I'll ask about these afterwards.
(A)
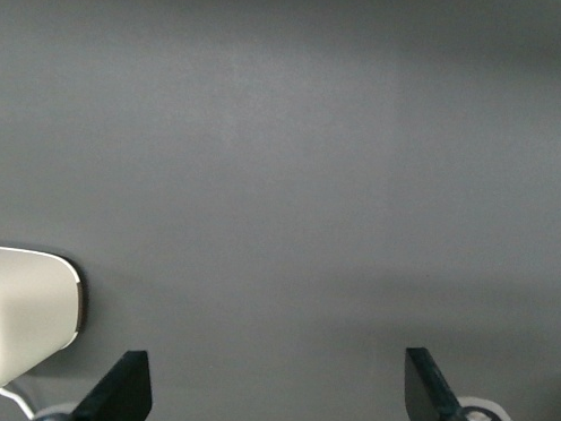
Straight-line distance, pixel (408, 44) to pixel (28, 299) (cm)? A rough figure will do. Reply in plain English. Looks like 54 centimetres.
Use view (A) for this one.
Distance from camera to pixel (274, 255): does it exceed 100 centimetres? no
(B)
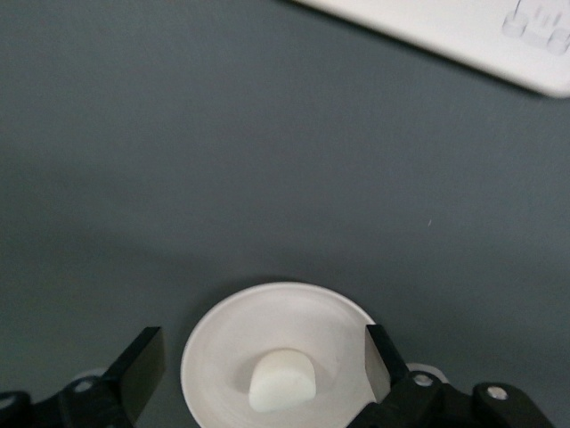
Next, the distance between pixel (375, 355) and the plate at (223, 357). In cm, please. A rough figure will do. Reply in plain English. Estimated: 24 centimetres.
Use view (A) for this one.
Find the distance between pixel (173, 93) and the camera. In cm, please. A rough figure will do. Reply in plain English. Maybe 58 centimetres.
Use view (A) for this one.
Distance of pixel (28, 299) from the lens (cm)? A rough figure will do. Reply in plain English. It's 51 centimetres away.
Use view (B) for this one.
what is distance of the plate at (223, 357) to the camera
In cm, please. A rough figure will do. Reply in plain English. Around 34 centimetres.
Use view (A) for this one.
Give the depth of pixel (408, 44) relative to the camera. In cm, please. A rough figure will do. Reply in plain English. The camera is 54 centimetres from pixel (408, 44).
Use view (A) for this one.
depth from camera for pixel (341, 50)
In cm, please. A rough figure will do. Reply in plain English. 55 centimetres from the camera.
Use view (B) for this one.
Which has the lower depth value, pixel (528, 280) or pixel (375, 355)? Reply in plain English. Should be pixel (375, 355).
